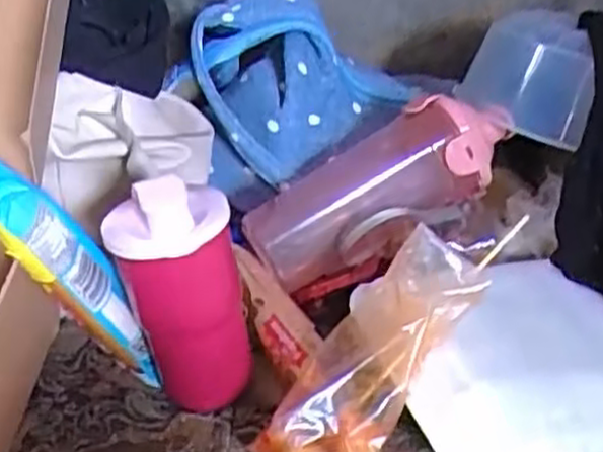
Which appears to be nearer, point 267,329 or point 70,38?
point 267,329

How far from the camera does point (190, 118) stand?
65.4cm

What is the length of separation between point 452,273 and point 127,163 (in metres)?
0.25

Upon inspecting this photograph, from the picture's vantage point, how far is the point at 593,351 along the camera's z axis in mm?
481

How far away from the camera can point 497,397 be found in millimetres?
431

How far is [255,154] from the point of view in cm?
66.7

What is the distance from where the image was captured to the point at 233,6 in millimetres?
673

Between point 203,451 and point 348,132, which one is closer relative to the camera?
point 203,451

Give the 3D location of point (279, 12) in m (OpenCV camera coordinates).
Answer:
(-0.019, -0.180, 0.657)

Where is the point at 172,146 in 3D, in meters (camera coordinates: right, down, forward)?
(-0.096, -0.060, 0.581)

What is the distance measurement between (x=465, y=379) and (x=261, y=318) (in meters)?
0.16

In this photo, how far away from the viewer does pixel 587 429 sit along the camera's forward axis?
0.43 metres

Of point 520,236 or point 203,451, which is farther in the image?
point 520,236

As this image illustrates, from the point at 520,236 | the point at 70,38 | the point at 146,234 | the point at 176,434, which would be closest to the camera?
the point at 146,234

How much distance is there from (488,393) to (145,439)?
0.21 metres

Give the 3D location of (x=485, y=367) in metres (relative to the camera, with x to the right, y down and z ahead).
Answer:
(0.104, 0.080, 0.442)

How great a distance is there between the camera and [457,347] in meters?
0.45

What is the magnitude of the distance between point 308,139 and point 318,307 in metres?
0.16

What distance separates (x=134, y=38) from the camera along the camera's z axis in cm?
59.6

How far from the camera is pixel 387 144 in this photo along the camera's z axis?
626 mm

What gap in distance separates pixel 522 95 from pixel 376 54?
30.9 cm

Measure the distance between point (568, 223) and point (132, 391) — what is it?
31.6 cm

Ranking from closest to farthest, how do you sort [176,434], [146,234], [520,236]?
[146,234], [176,434], [520,236]
